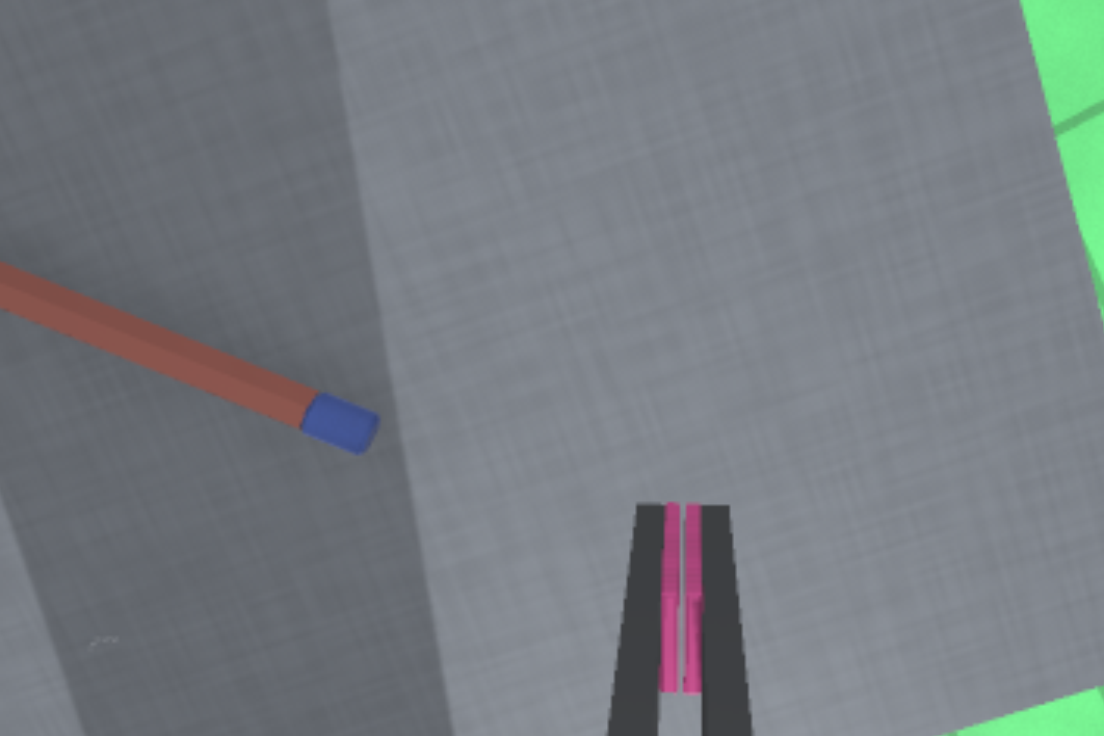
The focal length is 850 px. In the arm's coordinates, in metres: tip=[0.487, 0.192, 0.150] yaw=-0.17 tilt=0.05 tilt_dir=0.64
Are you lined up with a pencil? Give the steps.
Pencil: at (123, 335)
Spot straight below the gripper: (671, 367)
Gap right in the image ≈ -0.115 m
Gap up in the image ≈ 0.009 m
Image right, in the arm's axes = (cos(yaw), sin(yaw)) = (cos(-0.17), sin(-0.17)) = (0.986, -0.169)
Image up, in the arm's axes = (-sin(yaw), cos(yaw)) = (0.169, 0.986)
Move = gap right · image right + gap up · image up = -0.115 · (0.986, -0.169) + 0.009 · (0.169, 0.986) = (-0.112, 0.028) m
Goal = tip + move = (0.487, 0.192) + (-0.112, 0.028) = (0.375, 0.220) m
Length of the move = √((-0.112)² + 0.028²) = 0.115 m
Lined up (within 0.02 m)? 0.115 ≥ 0.02, so no
